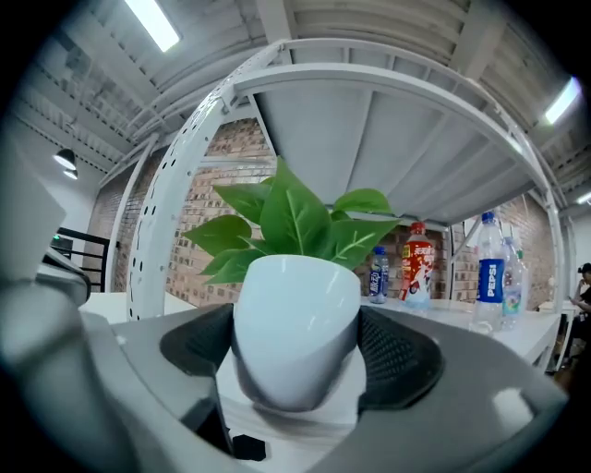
**Find the distance between pixel 246,123 and the camera.**
Approximately 103.4cm.

**How far off is pixel 345,312 from whoever took this picture?**
It's roughly 6.5cm from the lens.

**closer one? pixel 370,315 / pixel 177,295**
Pixel 370,315 is the nearer one.

**What is the Euclidean distance between pixel 246,123 and pixel 177,295?**
It's about 152.6cm.

**Next: pixel 374,260 or pixel 185,285, which is closer to the camera?**
Pixel 374,260, by the look of it.

**Tell me the distance from the viewpoint to pixel 390,247.**
It's 64.2cm away.

